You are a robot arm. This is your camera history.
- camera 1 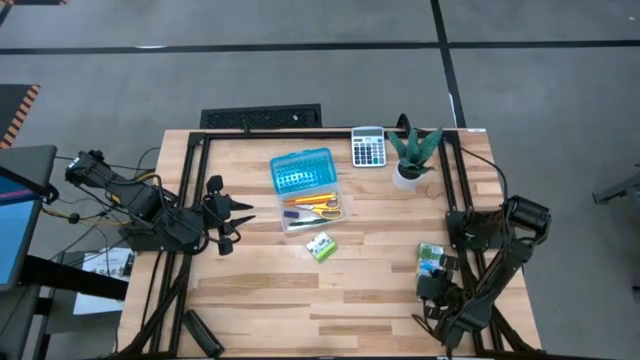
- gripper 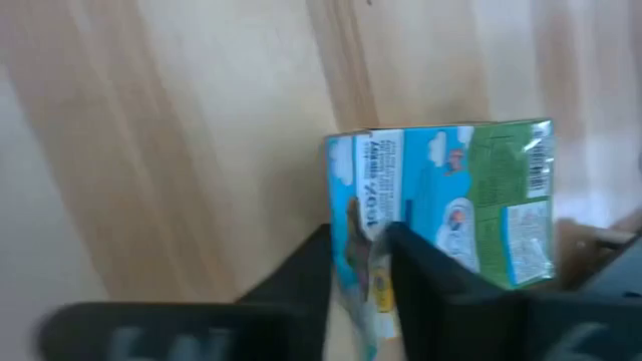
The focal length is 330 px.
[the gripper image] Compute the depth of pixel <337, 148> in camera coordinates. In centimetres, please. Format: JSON {"answer_cm": 9.2}
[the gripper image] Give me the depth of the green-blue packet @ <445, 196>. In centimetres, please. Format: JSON {"answer_cm": 10.5}
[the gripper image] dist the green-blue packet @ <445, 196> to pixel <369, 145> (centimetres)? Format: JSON {"answer_cm": 3.3}
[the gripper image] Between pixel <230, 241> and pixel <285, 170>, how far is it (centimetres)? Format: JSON {"answer_cm": 3.3}
